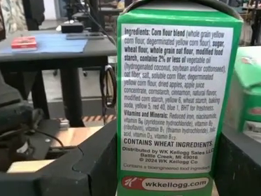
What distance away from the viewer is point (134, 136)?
85 mm

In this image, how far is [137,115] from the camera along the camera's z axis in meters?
0.082

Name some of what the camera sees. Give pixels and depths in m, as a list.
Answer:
- upright green cereal box (177,83): 0.077 m

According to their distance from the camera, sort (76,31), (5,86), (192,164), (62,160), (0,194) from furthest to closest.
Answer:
(76,31)
(5,86)
(192,164)
(62,160)
(0,194)

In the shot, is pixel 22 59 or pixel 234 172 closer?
pixel 234 172

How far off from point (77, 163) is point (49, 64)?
75.8 centimetres

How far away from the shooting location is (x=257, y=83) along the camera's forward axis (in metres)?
0.096

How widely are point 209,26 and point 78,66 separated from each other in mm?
767

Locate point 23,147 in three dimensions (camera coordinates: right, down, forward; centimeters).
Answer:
(-20.9, 9.7, 45.2)

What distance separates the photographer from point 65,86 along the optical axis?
168.4 cm

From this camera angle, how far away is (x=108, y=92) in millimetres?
1392

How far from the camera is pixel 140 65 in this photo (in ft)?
0.249

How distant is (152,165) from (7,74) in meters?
0.786

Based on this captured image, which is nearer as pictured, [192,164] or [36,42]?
[192,164]

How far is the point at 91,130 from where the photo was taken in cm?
60.0

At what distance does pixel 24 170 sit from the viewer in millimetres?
227

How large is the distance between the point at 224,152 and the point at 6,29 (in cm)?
488.7

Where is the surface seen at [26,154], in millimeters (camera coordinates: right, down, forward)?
(-206, 112, 461)
